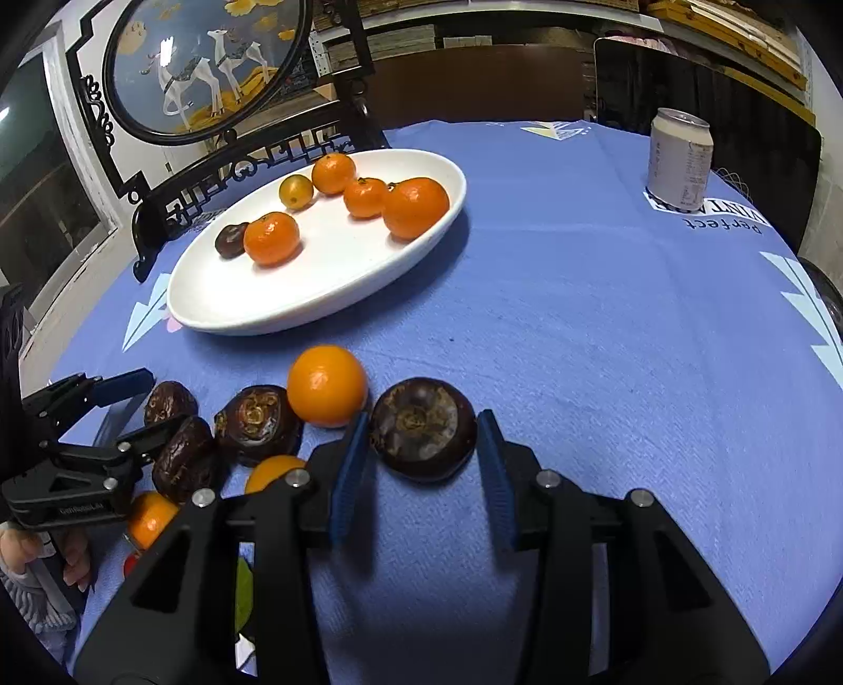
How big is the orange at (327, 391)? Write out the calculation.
Actual size: about 3.5 cm
Endpoints: (327, 345), (327, 427)
Size in the image = 427 - 345 = 82 px
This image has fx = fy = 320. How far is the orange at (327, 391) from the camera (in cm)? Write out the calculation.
Depth = focal length * actual size / size in the image = 320 * 3.5 / 82 = 13.7 cm
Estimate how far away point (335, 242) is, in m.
0.24
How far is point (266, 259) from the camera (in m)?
0.22
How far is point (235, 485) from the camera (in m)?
0.13
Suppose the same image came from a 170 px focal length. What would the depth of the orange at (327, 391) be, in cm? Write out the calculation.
Depth = focal length * actual size / size in the image = 170 * 3.5 / 82 = 7.3 cm
